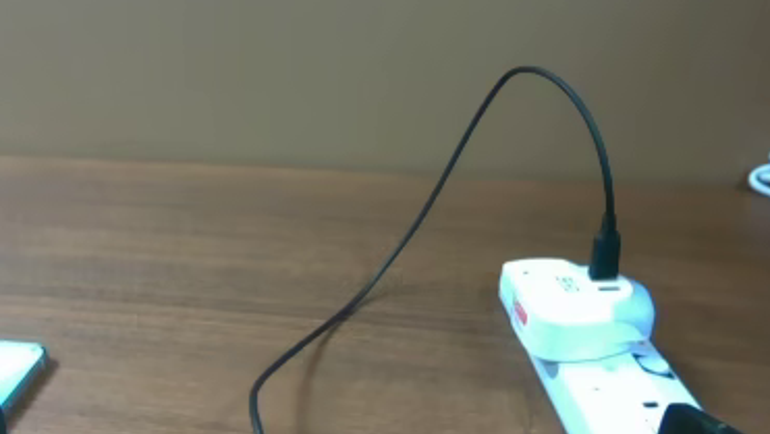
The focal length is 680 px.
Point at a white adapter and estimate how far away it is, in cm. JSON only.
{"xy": [582, 320], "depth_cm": 34.6}
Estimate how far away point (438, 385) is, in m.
0.377
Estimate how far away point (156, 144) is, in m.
0.664
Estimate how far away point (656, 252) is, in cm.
51.2
